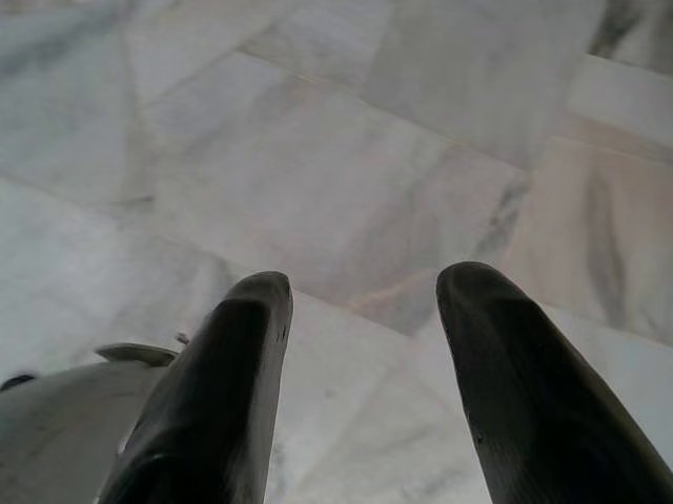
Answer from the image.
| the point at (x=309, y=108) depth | 69.0 centimeters |
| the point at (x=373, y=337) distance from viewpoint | 66.0 centimeters |
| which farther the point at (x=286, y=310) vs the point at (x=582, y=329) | the point at (x=582, y=329) |
